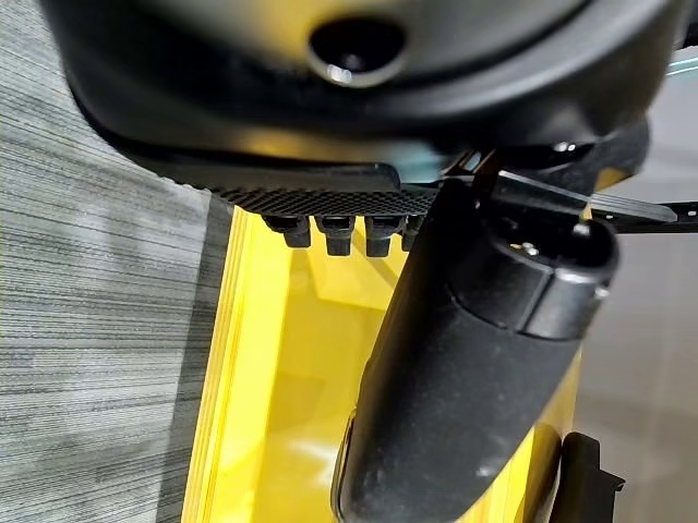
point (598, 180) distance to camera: 5.6 cm
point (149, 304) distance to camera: 61.7 cm
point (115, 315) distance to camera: 57.5 cm
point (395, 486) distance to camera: 8.2 cm
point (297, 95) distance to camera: 4.5 cm
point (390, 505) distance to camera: 8.5 cm
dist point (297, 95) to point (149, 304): 69.8 cm
